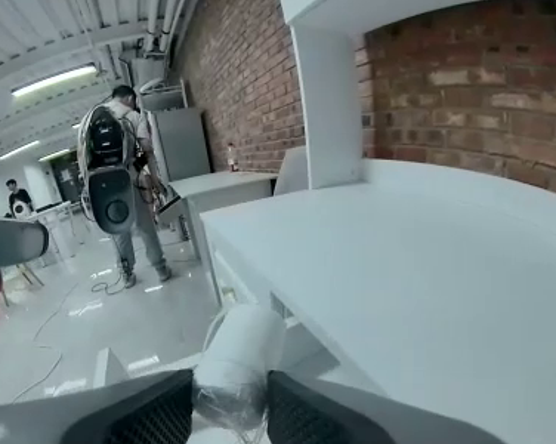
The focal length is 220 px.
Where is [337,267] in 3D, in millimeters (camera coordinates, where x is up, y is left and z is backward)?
(-54, -75, -273)

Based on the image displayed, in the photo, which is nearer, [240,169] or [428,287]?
[428,287]

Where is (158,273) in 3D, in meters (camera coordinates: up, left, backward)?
(-0.421, 1.023, -1.703)

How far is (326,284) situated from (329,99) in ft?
2.161

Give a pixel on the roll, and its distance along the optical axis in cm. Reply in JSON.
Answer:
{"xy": [238, 345], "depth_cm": 10.4}

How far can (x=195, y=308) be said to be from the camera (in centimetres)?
135.4

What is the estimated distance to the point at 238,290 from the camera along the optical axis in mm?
410

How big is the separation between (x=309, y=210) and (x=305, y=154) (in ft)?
2.327

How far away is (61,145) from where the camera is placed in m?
3.083

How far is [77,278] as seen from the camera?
1.744 meters

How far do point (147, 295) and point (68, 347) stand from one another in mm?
713

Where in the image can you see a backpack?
(117, 184)

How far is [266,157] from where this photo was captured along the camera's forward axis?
157.3 centimetres

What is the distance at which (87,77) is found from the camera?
302.5 cm

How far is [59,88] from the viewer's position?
2.761 metres

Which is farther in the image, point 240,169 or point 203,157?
point 203,157

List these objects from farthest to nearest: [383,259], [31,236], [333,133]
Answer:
[333,133], [383,259], [31,236]

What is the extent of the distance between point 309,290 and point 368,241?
0.156 meters

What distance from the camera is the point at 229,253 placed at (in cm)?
39.4
